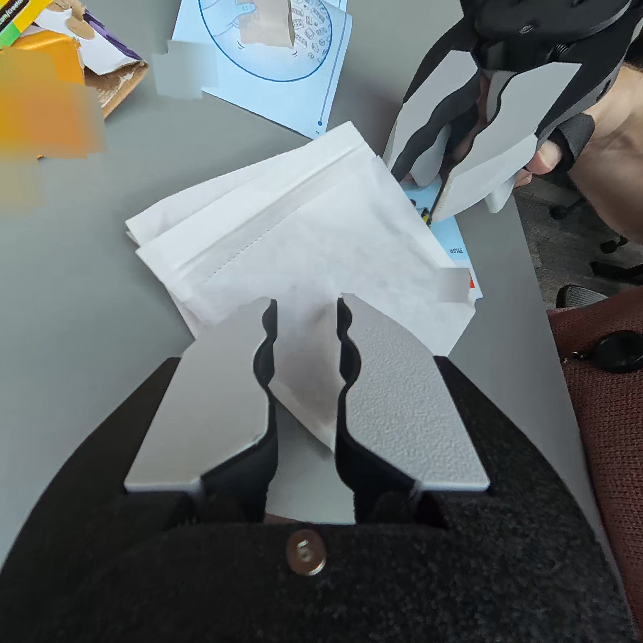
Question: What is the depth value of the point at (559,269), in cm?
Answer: About 166.8 cm.

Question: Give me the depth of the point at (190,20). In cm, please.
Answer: Close to 19.5 cm.

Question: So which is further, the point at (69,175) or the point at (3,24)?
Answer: Looks like the point at (69,175).

